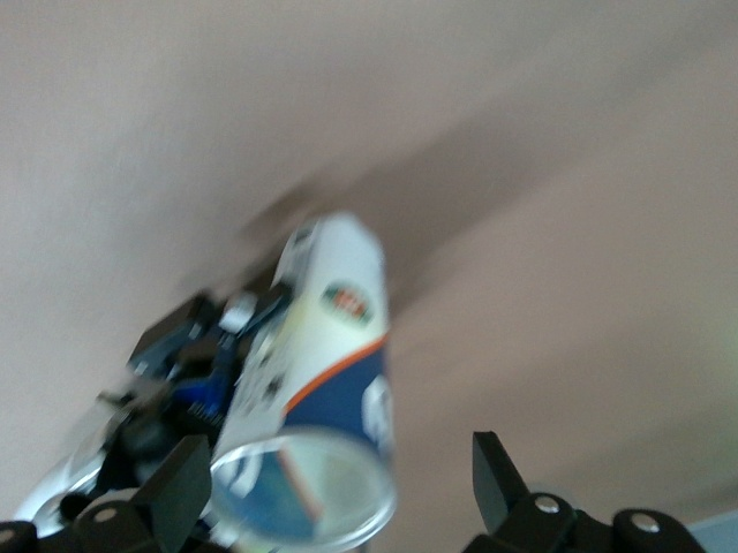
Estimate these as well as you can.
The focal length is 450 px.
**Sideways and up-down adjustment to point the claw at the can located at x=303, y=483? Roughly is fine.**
Left by 18mm and down by 30mm

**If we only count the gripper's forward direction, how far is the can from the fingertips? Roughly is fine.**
21mm

